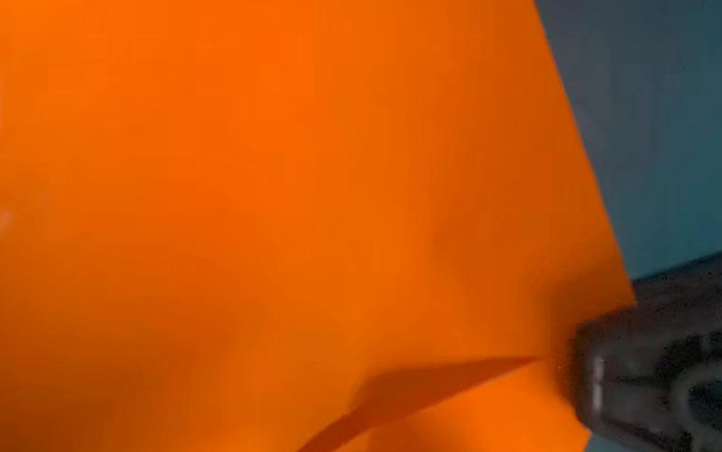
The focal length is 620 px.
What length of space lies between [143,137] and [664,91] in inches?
5.49

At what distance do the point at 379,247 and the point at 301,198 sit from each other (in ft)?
0.059

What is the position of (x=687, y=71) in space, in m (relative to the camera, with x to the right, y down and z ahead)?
(0.091, -0.040, 0.169)

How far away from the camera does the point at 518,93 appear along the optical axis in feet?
0.407

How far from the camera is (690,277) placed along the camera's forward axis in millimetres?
103

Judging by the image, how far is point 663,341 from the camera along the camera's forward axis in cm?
10.0

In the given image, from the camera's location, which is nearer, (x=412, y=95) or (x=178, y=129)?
(x=178, y=129)

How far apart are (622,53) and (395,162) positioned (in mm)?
79

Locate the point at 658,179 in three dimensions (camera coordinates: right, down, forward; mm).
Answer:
(81, -12, 168)

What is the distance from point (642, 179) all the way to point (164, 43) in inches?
5.17

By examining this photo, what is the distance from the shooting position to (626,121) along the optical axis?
154 millimetres

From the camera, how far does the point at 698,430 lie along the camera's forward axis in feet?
0.312

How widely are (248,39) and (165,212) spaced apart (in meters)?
0.025

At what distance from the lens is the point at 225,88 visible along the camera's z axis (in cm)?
8.4

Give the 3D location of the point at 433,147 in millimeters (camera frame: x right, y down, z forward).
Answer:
(13, -13, 109)

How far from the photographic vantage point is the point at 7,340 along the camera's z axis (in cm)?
7.8

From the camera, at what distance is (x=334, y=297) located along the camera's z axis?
10.3 cm

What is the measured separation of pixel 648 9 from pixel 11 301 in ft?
0.494

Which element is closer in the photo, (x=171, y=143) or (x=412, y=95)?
(x=171, y=143)

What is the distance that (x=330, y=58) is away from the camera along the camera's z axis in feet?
0.302
